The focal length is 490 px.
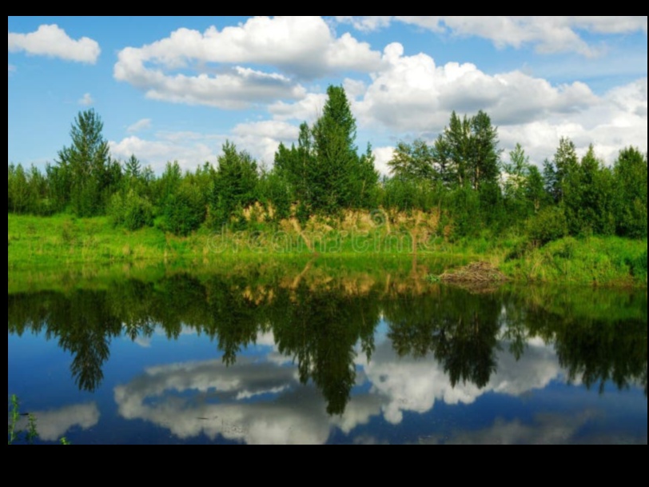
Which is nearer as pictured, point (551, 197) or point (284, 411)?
point (284, 411)

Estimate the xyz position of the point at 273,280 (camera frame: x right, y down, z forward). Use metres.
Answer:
(-2.36, 1.71, 22.63)

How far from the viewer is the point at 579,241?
71.0ft

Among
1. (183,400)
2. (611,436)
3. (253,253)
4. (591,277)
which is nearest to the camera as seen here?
(611,436)

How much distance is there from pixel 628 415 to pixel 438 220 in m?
34.5

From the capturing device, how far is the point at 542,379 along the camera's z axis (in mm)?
9574

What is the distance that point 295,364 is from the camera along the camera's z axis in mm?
10403

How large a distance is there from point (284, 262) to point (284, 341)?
62.1ft

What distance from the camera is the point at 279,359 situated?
1080cm

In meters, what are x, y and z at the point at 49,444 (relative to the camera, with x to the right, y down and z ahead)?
(-3.86, 2.82, 6.87)

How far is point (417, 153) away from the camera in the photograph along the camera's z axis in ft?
186

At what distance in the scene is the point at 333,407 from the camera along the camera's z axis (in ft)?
26.3

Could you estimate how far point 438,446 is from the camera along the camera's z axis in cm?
651

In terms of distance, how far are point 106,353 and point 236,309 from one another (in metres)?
5.20

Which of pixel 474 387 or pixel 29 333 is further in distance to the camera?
pixel 29 333

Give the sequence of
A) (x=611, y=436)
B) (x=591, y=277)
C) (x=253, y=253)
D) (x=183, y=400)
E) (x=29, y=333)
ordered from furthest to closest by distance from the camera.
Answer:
(x=253, y=253) → (x=591, y=277) → (x=29, y=333) → (x=183, y=400) → (x=611, y=436)

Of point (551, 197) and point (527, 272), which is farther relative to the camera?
point (551, 197)

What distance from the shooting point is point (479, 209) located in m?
39.0

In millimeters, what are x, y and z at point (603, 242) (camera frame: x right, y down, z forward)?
(12124, -35, 21046)

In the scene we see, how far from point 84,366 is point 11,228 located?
29.4 m

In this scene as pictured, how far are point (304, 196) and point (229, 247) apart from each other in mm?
8524

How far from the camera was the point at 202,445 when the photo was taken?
6679 mm

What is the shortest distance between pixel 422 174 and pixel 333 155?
59.6 ft
